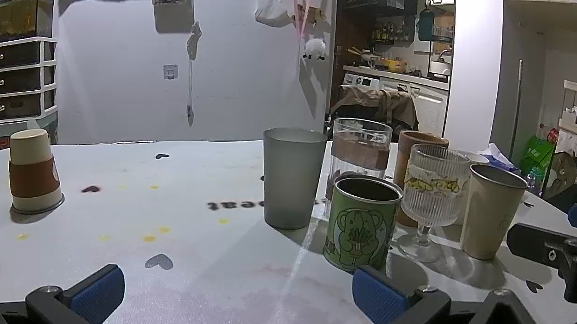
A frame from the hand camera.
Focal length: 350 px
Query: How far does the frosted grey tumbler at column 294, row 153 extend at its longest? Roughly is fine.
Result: Roughly 12 cm at its longest.
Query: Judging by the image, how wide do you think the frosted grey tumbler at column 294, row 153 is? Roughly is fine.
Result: About 6 cm across.
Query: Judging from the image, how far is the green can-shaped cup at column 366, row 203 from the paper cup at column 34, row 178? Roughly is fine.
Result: Best guess: 40 cm.
